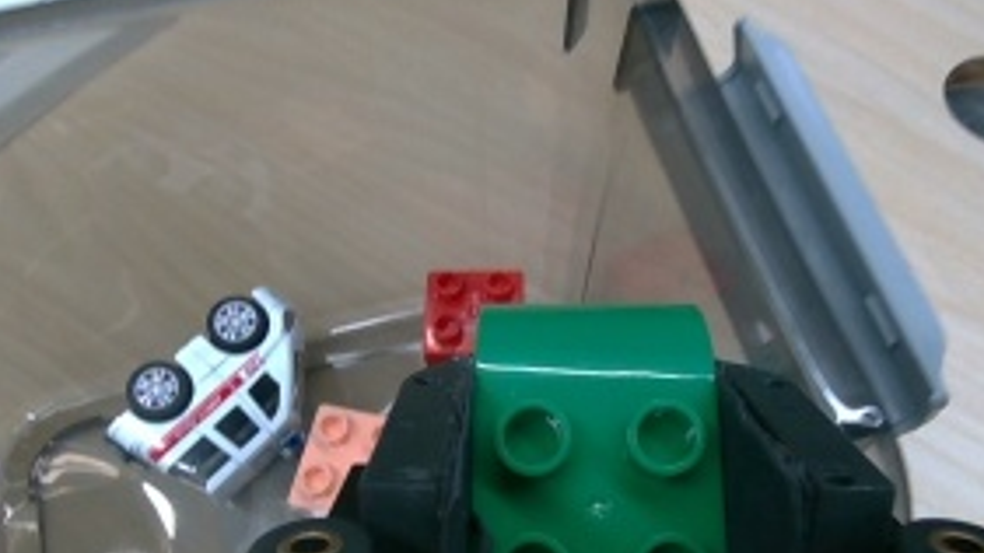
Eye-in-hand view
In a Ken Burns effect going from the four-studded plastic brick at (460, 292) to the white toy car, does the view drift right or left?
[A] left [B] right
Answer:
A
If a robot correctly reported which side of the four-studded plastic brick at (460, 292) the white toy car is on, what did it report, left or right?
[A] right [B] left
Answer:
B
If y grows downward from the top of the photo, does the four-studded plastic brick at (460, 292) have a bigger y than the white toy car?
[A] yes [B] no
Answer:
B
